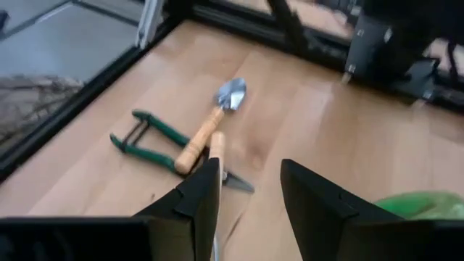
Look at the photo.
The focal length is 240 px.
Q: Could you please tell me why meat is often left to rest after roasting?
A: Resting helps the meat keep more of its juices when it is sliced.
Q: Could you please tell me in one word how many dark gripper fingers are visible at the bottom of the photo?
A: Two
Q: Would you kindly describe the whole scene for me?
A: A few hand tools, including some with wooden handles and a pair of green-handled shears, lie close together on a light brown surface. Dark gripper fingers reach in from the bottom edge, and part of a green object shows at the lower right. Dark bars and blurry items fill the background.
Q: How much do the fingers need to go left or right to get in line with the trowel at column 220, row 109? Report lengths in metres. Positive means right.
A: -0.023
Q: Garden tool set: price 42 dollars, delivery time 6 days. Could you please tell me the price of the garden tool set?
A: 42 dollars
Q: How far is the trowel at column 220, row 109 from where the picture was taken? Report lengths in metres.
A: 0.287
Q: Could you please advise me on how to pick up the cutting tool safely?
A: Please hold it by its handles and keep clear of the blades.
